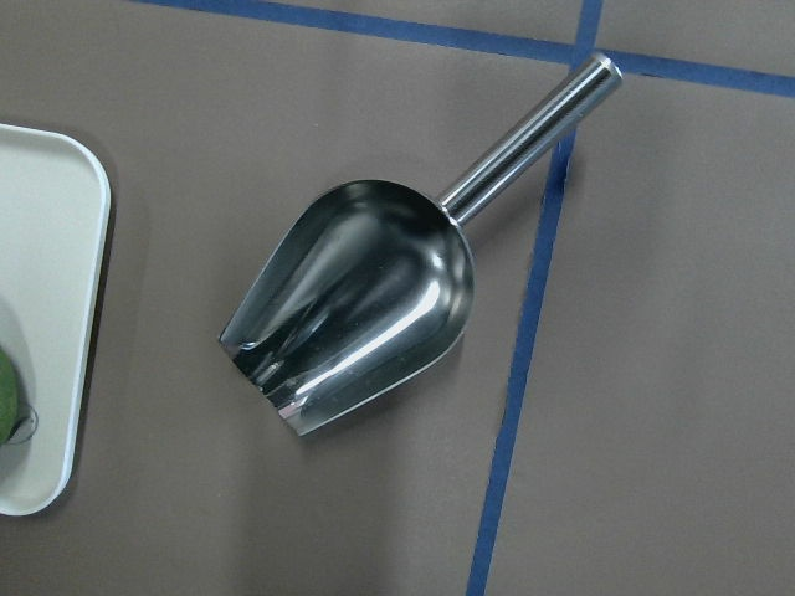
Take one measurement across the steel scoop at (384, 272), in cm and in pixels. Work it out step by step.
Real size ≈ 21.9 cm
Edge pixels: (257, 386), (615, 66)
Size in pixels = sqrt((615 - 257)^2 + (386 - 66)^2) = 480 px
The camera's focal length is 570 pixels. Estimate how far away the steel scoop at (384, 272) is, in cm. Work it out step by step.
Depth = focal length * real size / size in pixels = 570 * 21.9 / 480 = 26.0 cm
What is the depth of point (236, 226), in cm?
29.9
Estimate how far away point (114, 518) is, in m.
0.316
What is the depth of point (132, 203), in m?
0.301
